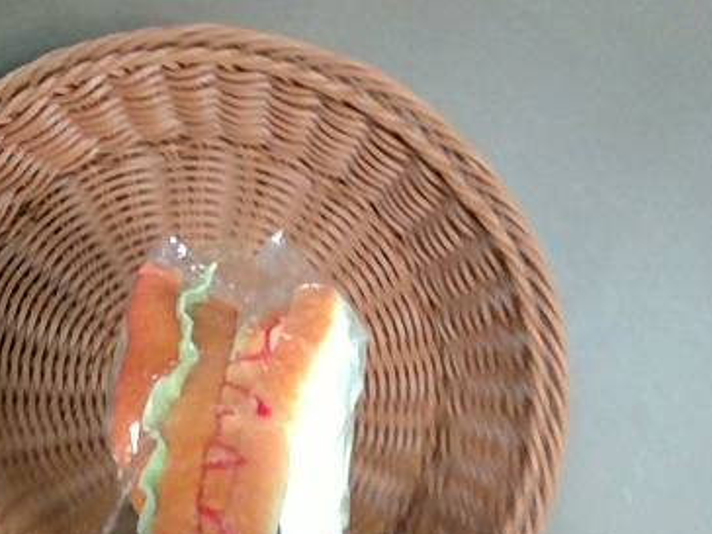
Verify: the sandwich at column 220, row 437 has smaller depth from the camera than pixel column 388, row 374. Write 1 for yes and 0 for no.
1

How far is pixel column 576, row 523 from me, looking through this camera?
about 15.0 inches

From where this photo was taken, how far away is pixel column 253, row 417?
about 5.7 inches

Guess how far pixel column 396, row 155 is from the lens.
about 11.9 inches

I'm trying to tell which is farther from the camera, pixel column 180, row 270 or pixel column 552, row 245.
pixel column 552, row 245

